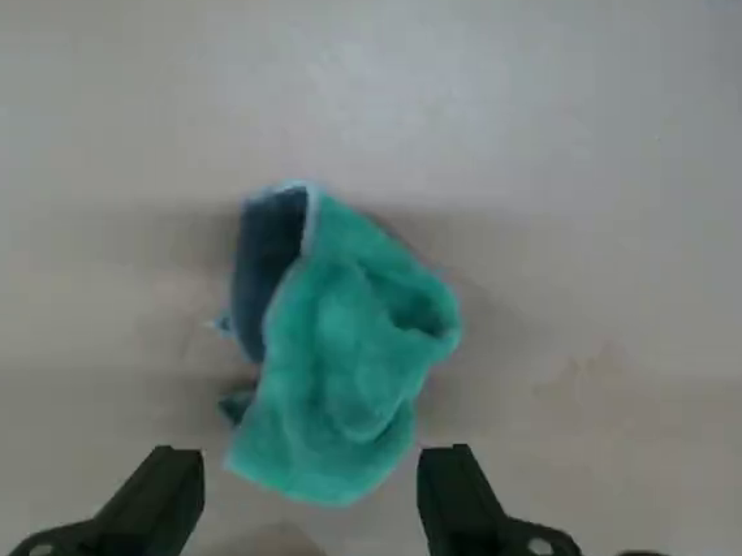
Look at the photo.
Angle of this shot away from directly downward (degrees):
13
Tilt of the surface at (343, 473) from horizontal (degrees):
8
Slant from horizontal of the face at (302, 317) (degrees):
15
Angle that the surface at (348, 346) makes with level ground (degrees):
15
